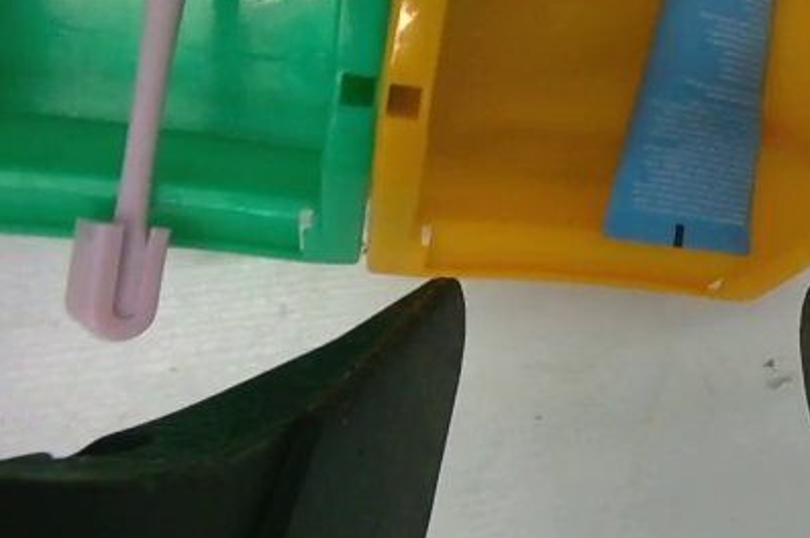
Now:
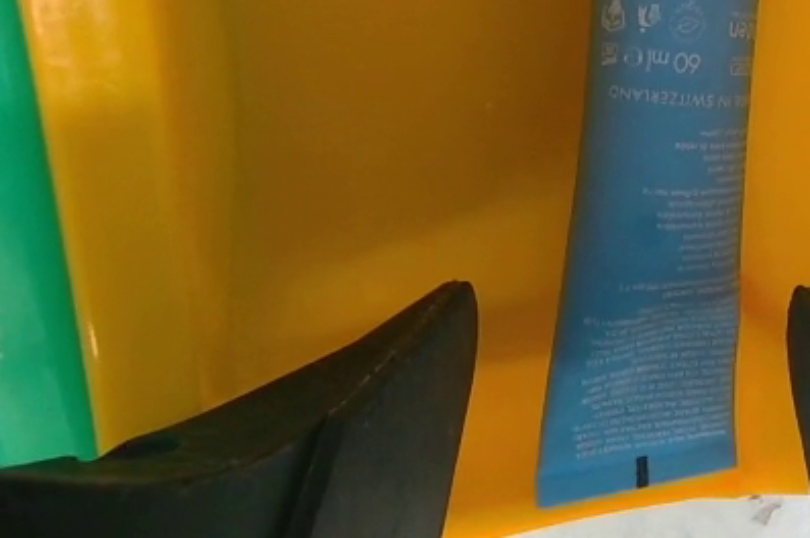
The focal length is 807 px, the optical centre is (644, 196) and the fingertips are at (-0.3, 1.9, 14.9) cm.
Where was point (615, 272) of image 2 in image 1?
[676, 67]
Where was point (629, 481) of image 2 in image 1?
[669, 239]
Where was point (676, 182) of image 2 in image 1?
[721, 11]
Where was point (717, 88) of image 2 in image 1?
out of view
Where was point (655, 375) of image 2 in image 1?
[696, 162]
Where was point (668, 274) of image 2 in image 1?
[711, 77]
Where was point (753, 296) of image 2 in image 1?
[771, 127]
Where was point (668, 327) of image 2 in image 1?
[708, 124]
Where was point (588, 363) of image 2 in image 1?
[650, 133]
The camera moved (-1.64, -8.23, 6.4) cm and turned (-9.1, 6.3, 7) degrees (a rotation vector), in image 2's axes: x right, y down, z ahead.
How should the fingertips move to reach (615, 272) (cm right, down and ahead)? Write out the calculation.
Same point in image 1: (676, 67)
Lens distortion: small
Without the rotation = (676, 67) rotated by (9.1, -6.3, -7) degrees = (562, -67)
Disparity in y = -67 - 272 = -339 px
Pixels from centre = -67 - 196 = -263 px
Depth = (focal length · move down - pixels from centre · move ahead) / disparity = (807 · (-8.23) - (-263) · 6.4) / (-339) = (-6641.61 - (-1683.2)) / (-339) = -4958.41 / (-339) = 14.6 cm
Right of the camera = (x - centre x) · depth / focal length = (615 - 644) · 14.6 / 807 = -0.5 cm
Down from the camera = (y - centre y) · depth / focal length = (272 - 196) · 14.6 / 807 = 1.4 cm
Offset = (right, down, depth) - fingertips = (-0.5, 1.4, 14.6) - (-0.3, 1.9, 14.9) = (-0.2, -0.5, -0.3) cm
Would closing now pinch that exact spot? yes
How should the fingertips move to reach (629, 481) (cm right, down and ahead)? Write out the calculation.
Same point in image 1: (669, 239)
Lens distortion: small
Without the rotation = (669, 239) rotated by (9.1, -6.3, -7) degrees = (577, 113)
Disparity in y = 113 - 481 = -368 px
Pixels from centre = 113 - 196 = -83 px
Depth = (focal length · move down - pixels from centre · move ahead) / disparity = (807 · (-8.23) - (-83) · 6.4) / (-368) = (-6641.61 - (-531.2)) / (-368) = -6110.41 / (-368) = 16.6 cm
Right of the camera = (x - centre x) · depth / focal length = (629 - 644) · 16.6 / 807 = -0.3 cm
Down from the camera = (y - centre y) · depth / focal length = (481 - 196) · 16.6 / 807 = 5.9 cm
Offset = (right, down, depth) - fingertips = (-0.3, 5.9, 16.6) - (-0.3, 1.9, 14.9) = (0.0, 4.0, 1.7) cm
Would closing now pinch that exact spot? no
